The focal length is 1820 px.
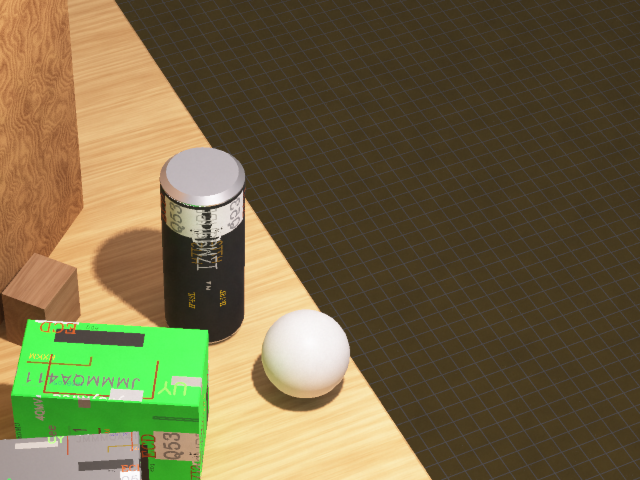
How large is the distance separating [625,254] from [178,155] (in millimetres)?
1537

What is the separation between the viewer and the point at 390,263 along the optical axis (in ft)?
8.382

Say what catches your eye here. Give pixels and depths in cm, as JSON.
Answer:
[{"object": "ball", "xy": [305, 353], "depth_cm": 113.9}, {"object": "block", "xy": [40, 295], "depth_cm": 117.2}]

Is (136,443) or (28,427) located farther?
(28,427)

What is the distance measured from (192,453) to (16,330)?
6.52 inches

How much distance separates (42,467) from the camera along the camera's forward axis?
2.981 feet

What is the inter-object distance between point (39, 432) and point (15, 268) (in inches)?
6.07

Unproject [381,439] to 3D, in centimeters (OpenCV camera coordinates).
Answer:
(3.9, 12.6, 115.6)

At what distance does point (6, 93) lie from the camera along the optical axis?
1.121m

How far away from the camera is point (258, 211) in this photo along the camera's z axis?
262.0cm

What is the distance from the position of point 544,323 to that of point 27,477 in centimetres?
164.2

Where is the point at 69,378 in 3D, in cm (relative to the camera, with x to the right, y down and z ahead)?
(-14.9, 8.2, 108.3)

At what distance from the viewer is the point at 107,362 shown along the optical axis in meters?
1.093

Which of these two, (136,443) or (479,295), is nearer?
(136,443)

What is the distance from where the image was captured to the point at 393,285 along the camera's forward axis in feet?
8.283

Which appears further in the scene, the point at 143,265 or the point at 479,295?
the point at 479,295

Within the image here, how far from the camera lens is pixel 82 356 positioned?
3.594 ft

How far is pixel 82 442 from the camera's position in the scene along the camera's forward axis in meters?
0.921
